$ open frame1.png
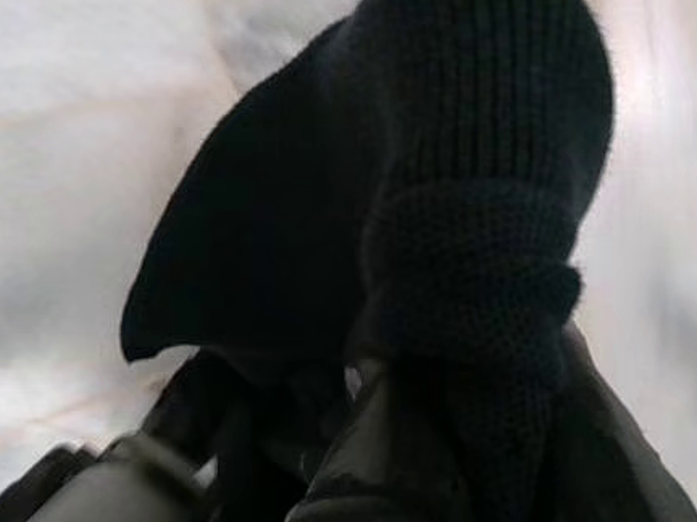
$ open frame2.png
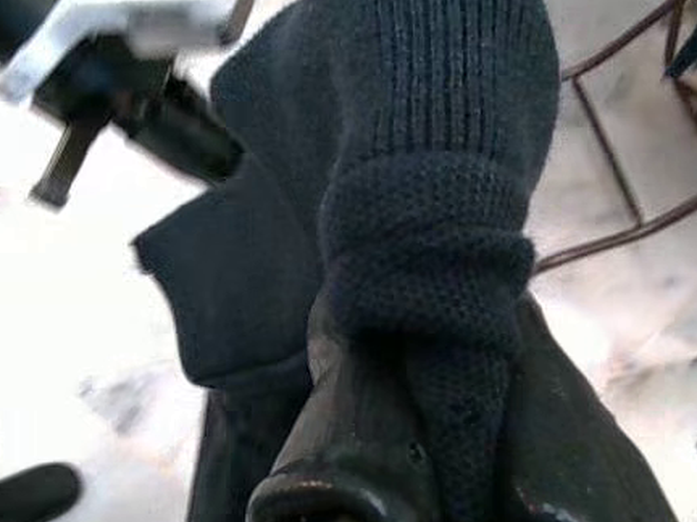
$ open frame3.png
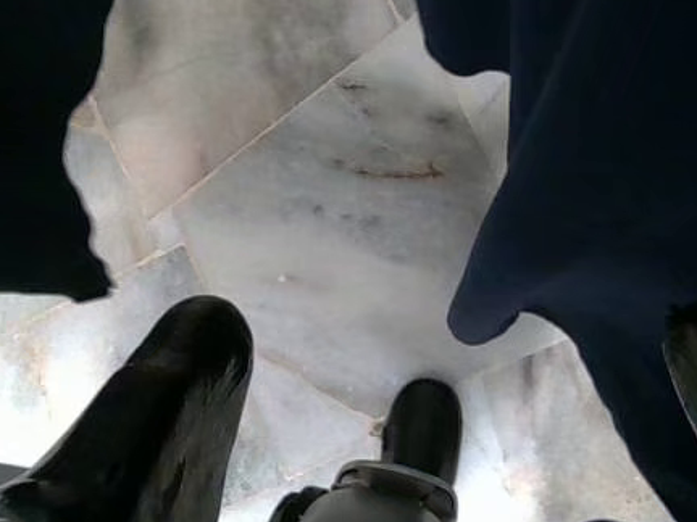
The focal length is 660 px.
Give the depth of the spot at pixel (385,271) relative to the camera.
I'd estimate 62.9 centimeters.
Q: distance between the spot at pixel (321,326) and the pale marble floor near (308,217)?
It comes to 10.7 centimeters.
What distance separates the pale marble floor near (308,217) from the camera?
The pale marble floor near (308,217) sits about 64.3 centimeters away.
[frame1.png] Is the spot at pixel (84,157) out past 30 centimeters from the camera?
Yep.
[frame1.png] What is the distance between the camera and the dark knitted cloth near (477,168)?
That's 6.2 centimeters.
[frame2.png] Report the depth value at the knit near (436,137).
The depth is 6.7 centimeters.
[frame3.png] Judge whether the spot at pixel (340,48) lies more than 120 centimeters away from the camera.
Nope.
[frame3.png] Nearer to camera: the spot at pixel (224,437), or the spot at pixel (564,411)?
Pretty sure it's the spot at pixel (224,437).
